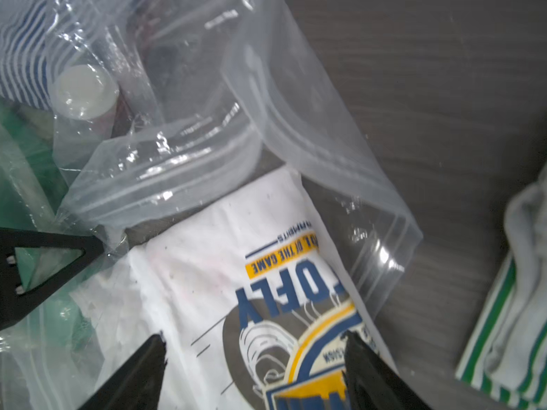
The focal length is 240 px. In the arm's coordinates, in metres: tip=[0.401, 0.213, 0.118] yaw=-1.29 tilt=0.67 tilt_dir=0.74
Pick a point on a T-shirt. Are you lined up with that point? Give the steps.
T-shirt: pixel (232, 283)
Where the gripper would land if lowered vertically: (300, 301)
Error right in the image ≈ -0.053 m
Error up in the image ≈ 0.009 m
Image right, in the arm's axes = (cos(yaw), sin(yaw)) = (cos(-1.29), sin(-1.29)) = (0.277, -0.961)
Image up, in the arm's axes = (-sin(yaw), cos(yaw)) = (0.961, 0.277)
Move = error right * image right + error up * image up = -0.053 * (0.277, -0.961) + 0.009 * (0.961, 0.277) = (-0.006, 0.053) m
New position = tip + move = (0.401, 0.213) + (-0.006, 0.053) = (0.395, 0.266) m
Distance to move = sqrt((-0.006)^2 + 0.053^2) = 0.053 m
Lined up (within 0.02 m)? 0.053 >= 0.02, so no
